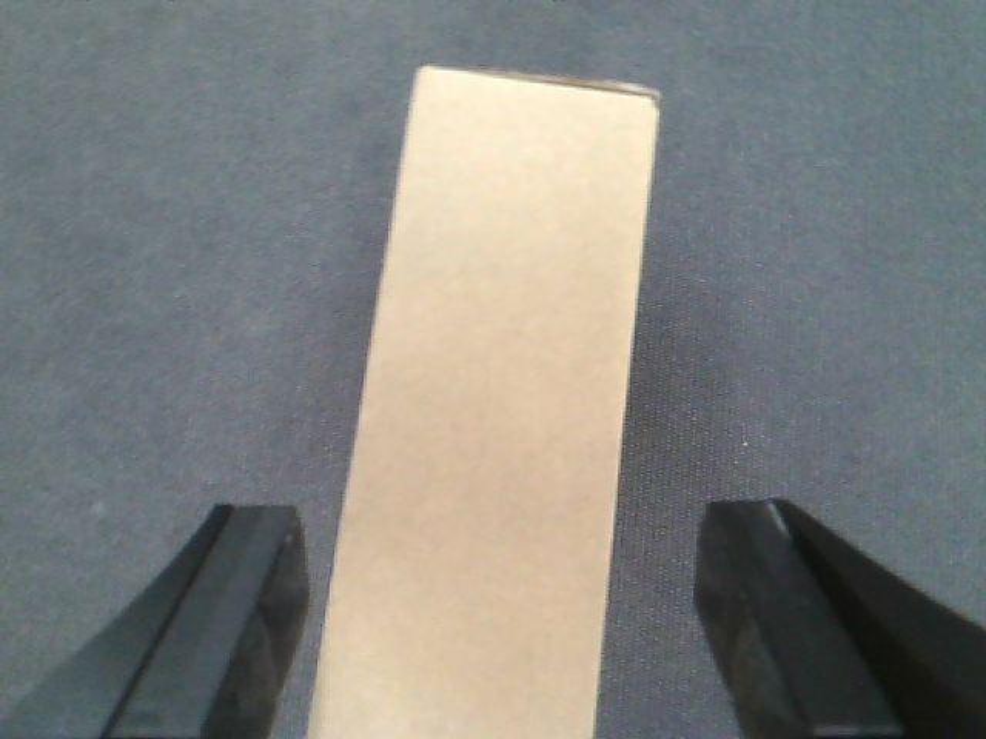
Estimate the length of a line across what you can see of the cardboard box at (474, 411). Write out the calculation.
True size ~ 5.2 cm
Opposite edges: (362, 400), (620, 427)
Size in pixels = sqrt((620 - 362)**2 + (427 - 400)**2) = 259 px
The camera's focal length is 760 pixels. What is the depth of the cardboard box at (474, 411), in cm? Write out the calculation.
Depth = focal length * true size / size in pixels = 760 * 5.2 / 259 = 15.3 cm
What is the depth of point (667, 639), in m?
0.29
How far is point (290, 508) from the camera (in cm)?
10.7
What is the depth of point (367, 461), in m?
0.15
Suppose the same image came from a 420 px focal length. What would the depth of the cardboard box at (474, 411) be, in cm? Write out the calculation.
Depth = focal length * true size / size in pixels = 420 * 5.2 / 259 = 8.4 cm
